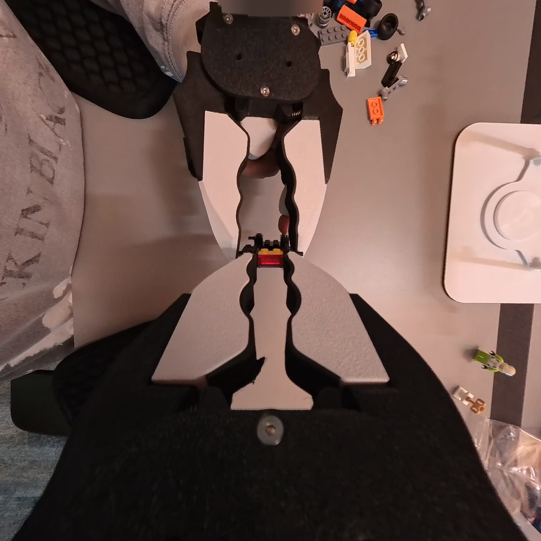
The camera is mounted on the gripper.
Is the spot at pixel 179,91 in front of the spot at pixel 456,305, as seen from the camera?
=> Yes
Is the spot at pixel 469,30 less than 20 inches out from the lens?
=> Yes
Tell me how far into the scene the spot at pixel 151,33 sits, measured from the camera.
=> In this image, the depth of the spot at pixel 151,33 is roughly 7.6 inches.
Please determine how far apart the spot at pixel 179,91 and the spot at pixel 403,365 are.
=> Measured point to point, the spot at pixel 179,91 and the spot at pixel 403,365 are 6.8 inches apart.
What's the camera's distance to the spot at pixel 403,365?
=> The spot at pixel 403,365 has a depth from the camera of 2.6 inches.
